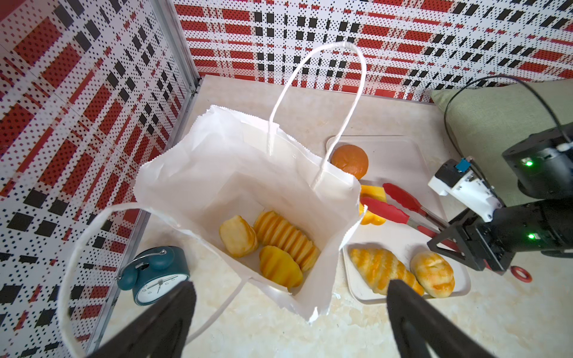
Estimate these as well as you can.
end effector tip to the teal alarm clock seen at (158, 269) distance ... 13 inches
side shift to align with the white paper bag seen at (237, 168) ... 4 inches left
the small roll seen at (432, 271) L-R distance from jaws ... 11 inches right
